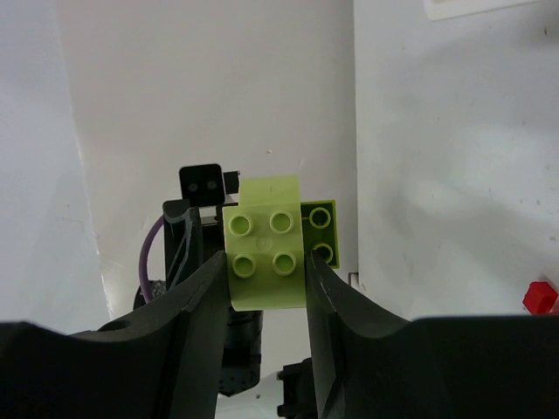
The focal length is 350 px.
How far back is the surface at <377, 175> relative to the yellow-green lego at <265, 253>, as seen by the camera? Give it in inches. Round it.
14

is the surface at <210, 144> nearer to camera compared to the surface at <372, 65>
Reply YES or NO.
NO.

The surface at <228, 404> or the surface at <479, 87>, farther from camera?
surface at <228, 404>

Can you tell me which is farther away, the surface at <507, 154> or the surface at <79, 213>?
surface at <79, 213>

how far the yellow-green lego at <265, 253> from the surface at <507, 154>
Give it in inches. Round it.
6

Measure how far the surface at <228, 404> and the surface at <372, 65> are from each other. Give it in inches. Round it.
20

